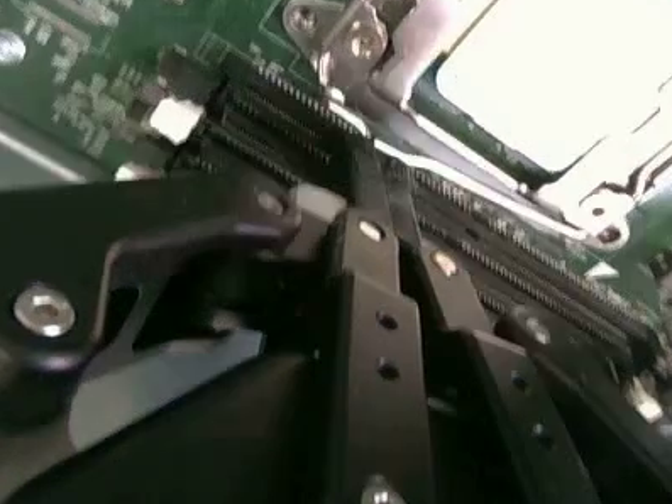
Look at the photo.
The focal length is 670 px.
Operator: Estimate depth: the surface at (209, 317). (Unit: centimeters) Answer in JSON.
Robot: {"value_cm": 10.7}
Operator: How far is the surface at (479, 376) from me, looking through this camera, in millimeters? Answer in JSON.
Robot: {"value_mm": 93}
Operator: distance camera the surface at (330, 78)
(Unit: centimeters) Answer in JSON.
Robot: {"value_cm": 14.6}
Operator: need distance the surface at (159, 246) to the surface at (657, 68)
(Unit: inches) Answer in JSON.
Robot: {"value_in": 4.3}
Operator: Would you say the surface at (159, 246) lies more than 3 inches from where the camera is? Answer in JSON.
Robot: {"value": true}
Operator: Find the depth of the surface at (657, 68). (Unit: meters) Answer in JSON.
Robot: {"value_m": 0.137}
